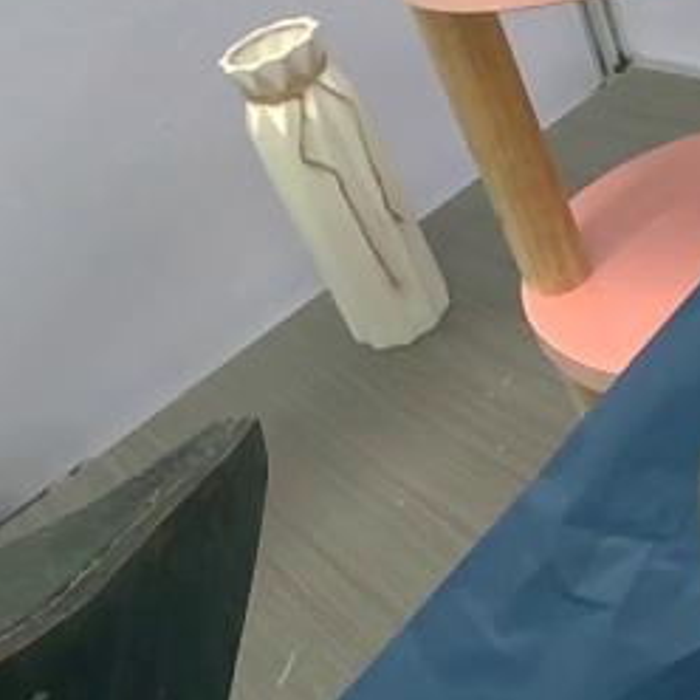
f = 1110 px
The real-world length of the vase at (314, 139) comes to approximately 24.5 centimeters.
In camera coordinates, the vase at (314, 139) has a depth of 72.7 centimeters.
Edge to edge, the vase at (314, 139) spans 7.8 centimeters.
